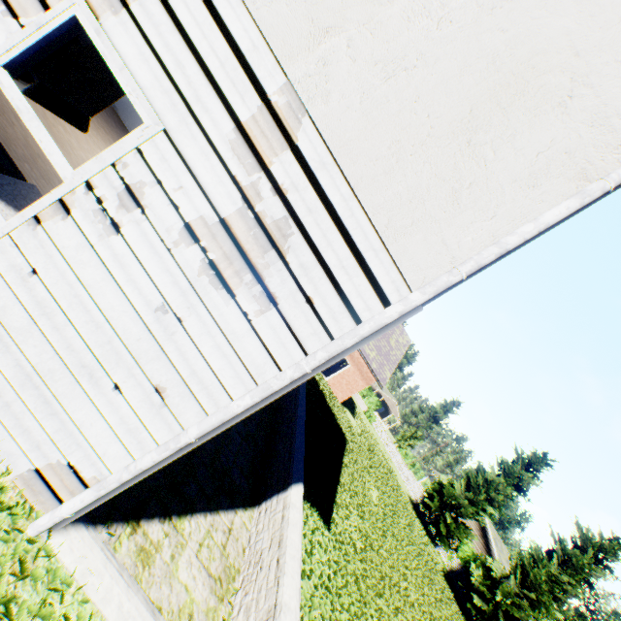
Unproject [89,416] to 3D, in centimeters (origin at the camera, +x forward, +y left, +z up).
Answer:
(245, 174, -84)

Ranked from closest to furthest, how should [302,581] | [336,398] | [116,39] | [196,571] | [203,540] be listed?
[116,39]
[196,571]
[203,540]
[302,581]
[336,398]

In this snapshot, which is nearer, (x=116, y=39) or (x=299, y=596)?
(x=116, y=39)

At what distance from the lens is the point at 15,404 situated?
7.98ft

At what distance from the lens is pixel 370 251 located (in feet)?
7.62

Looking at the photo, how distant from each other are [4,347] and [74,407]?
0.69m

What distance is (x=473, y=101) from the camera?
2.21m

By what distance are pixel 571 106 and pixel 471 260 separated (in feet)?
4.32

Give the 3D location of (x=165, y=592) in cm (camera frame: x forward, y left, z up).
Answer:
(312, 146, -284)

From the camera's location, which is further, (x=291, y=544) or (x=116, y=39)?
(x=291, y=544)

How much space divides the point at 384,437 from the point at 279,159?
46.3 metres

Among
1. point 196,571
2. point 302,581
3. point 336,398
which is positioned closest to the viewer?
point 196,571

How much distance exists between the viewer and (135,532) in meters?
3.19

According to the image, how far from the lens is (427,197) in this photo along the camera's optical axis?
7.48 feet

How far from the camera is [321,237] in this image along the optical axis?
2309 mm

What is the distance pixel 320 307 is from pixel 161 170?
1.53 m

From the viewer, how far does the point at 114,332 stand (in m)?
2.38

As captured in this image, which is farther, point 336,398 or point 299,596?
point 336,398

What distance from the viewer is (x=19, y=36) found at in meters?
2.14

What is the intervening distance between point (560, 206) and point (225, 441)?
5.77 meters

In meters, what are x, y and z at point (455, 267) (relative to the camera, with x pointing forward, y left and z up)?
(2.24, -1.04, 0.31)

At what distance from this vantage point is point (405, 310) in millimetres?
2240

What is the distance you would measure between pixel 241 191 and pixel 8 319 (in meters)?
2.03
